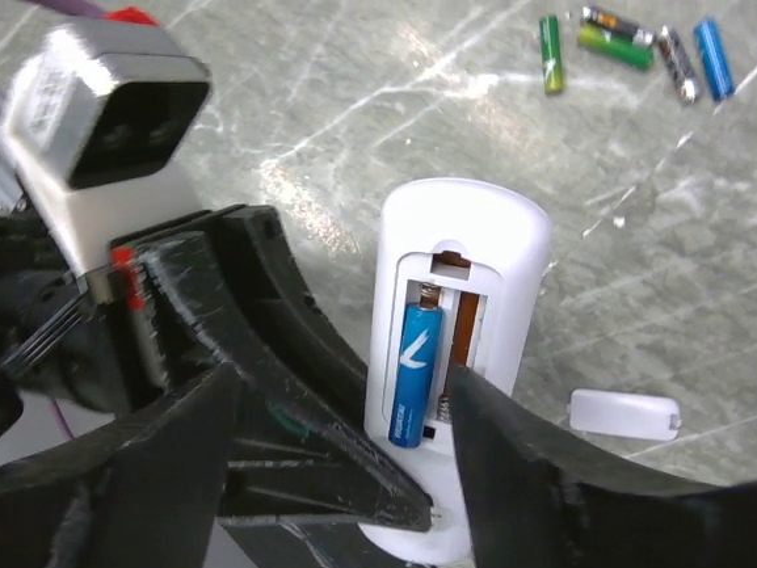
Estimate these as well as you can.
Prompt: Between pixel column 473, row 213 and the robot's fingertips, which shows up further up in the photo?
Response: pixel column 473, row 213

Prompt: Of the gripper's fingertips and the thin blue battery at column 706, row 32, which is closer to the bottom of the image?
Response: the gripper's fingertips

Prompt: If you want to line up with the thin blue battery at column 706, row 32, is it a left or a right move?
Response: right

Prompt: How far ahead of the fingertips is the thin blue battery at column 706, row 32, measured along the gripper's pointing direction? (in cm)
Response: approximately 21.9 cm

